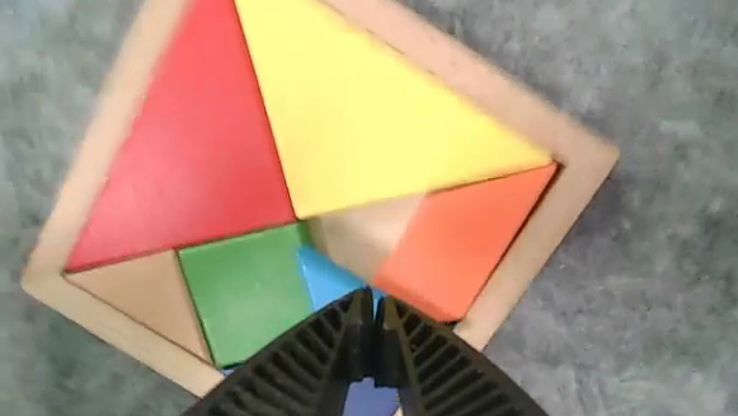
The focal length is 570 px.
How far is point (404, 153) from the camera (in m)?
0.147
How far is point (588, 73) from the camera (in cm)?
14.8
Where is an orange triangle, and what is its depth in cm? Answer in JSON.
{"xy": [454, 246], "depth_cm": 15.3}
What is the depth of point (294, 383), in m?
0.096
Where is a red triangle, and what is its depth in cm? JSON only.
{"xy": [192, 155], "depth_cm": 14.9}
